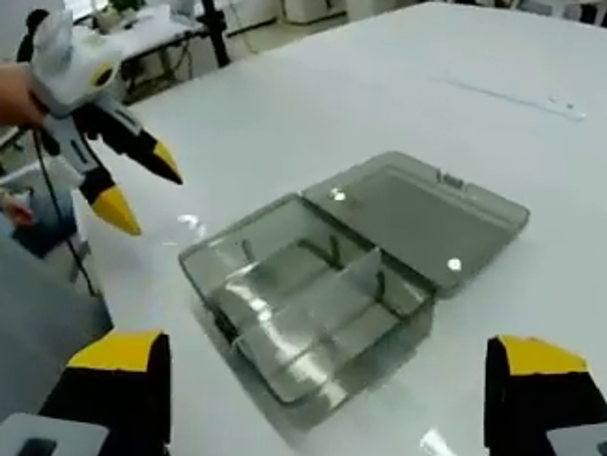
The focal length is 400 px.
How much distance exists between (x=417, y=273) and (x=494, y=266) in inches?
3.53

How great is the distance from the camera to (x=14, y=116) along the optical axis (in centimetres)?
28.6

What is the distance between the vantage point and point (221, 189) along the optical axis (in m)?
0.45

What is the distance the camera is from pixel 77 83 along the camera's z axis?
273mm

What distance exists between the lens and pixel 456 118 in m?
0.48

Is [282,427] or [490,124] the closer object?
[282,427]

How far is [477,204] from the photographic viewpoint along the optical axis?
312 mm

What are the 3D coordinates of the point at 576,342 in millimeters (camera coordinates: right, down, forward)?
(182, 87, 215)

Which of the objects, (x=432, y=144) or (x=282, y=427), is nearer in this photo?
(x=282, y=427)

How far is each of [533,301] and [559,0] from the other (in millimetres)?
2021

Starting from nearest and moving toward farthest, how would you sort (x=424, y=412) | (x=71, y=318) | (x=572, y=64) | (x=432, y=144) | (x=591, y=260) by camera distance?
(x=424, y=412) < (x=591, y=260) < (x=71, y=318) < (x=432, y=144) < (x=572, y=64)

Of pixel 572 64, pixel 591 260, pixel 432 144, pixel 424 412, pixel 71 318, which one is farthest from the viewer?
pixel 572 64

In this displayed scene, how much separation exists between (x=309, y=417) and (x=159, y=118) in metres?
0.63

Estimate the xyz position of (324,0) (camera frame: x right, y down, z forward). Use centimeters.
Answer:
(23.4, -285.2, 439.9)

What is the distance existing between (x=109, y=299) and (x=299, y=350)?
0.20 meters

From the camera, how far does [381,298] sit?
0.29 m

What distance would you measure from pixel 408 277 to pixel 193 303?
7.02 inches

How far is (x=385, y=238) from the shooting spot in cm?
30.2

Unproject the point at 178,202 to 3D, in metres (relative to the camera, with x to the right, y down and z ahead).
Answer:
(-0.147, -0.026, 0.448)

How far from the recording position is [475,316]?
258 mm

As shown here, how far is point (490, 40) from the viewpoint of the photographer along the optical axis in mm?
722

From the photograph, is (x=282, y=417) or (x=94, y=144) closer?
(x=282, y=417)

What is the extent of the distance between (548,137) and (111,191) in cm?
47.5
